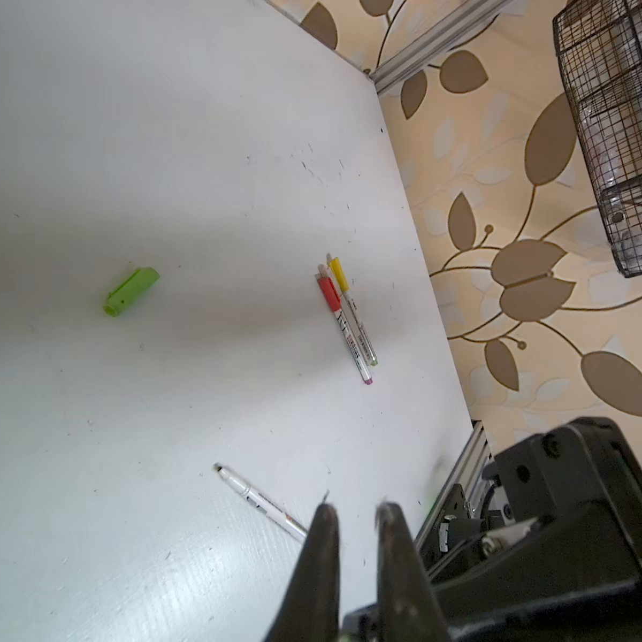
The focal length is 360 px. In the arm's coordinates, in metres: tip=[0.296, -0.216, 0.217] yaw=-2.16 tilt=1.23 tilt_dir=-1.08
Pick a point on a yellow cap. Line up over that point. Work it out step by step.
Yellow cap: pixel (333, 264)
Going straight down, the gripper lands at: (72, 528)
Error right in the image: about 0.181 m
Error up in the image: about 0.270 m
Image right, in the arm's axes = (cos(yaw), sin(yaw)) = (cos(-2.16), sin(-2.16)) = (-0.556, -0.831)
Image up, in the arm's axes = (-sin(yaw), cos(yaw)) = (0.831, -0.556)
Move = error right * image right + error up * image up = 0.181 * (-0.556, -0.831) + 0.270 * (0.831, -0.556) = (0.124, -0.301) m
New position = tip + move = (0.296, -0.216) + (0.124, -0.301) = (0.420, -0.517) m
Length of the move = sqrt(0.124^2 + (-0.301)^2) = 0.326 m
Lined up already (within 0.02 m)? 0.326 >= 0.02, so no
